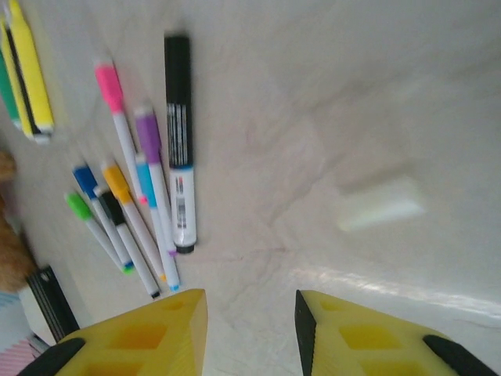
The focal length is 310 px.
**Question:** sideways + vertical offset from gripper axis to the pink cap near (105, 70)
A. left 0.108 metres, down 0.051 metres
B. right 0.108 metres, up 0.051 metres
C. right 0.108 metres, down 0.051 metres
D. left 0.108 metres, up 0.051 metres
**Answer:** D. left 0.108 metres, up 0.051 metres

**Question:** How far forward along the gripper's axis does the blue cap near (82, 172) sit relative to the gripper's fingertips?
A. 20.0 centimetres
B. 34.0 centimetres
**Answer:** A. 20.0 centimetres

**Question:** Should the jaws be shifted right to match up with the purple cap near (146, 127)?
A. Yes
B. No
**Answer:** B. No

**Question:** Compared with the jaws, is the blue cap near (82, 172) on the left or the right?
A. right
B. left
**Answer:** B. left

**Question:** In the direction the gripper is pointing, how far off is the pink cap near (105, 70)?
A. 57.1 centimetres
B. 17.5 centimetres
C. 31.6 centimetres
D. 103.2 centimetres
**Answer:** B. 17.5 centimetres

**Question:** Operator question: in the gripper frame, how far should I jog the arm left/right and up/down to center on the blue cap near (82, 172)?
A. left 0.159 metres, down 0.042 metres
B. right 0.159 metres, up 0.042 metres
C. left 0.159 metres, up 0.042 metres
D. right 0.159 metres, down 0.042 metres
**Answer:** A. left 0.159 metres, down 0.042 metres

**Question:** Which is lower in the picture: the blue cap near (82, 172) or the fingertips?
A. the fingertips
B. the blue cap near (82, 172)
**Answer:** A. the fingertips

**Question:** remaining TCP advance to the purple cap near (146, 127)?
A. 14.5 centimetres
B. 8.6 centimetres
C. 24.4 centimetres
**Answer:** A. 14.5 centimetres

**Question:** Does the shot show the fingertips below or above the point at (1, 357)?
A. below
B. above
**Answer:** B. above

